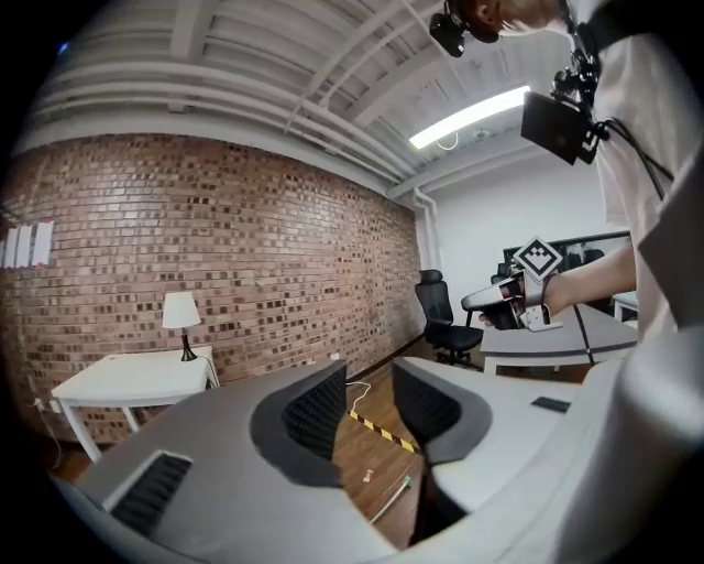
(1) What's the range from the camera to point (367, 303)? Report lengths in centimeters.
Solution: around 187.0 centimeters
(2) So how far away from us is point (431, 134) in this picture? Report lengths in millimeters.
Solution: around 1131 millimeters
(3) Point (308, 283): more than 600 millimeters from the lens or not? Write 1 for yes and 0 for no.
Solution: 1
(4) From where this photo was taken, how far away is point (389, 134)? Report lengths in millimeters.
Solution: around 1681 millimeters
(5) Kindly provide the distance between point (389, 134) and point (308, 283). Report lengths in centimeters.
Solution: around 204.7 centimeters
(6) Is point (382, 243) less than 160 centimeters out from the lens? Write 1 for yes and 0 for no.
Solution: 0
